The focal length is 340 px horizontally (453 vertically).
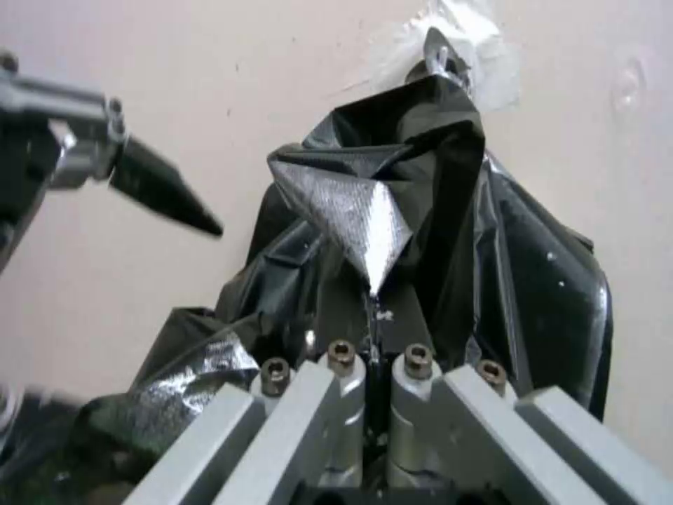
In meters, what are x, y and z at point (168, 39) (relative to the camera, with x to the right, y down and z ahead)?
(-0.206, -0.195, 0.409)

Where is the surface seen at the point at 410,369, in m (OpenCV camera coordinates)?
(0.020, 0.024, 0.095)

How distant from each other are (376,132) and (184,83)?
1.046ft

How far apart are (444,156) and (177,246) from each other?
341mm

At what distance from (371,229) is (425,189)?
1.18 inches

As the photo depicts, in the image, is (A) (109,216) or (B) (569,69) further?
(A) (109,216)

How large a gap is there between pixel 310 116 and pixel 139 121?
225 millimetres

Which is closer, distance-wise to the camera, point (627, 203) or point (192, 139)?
point (627, 203)

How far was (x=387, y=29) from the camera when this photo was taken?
0.34m

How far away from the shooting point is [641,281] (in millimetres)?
266

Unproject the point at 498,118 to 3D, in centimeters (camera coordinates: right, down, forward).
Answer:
(14.6, -9.1, 30.7)

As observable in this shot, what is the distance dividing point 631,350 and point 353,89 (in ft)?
0.97

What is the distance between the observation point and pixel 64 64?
45.5 cm

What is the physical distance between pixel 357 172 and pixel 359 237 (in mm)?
26

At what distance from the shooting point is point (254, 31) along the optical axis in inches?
14.87

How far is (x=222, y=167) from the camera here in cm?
38.1

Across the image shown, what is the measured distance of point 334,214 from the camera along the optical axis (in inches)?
5.29

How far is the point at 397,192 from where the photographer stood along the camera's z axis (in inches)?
5.44

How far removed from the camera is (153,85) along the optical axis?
16.24 inches

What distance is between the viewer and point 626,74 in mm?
283
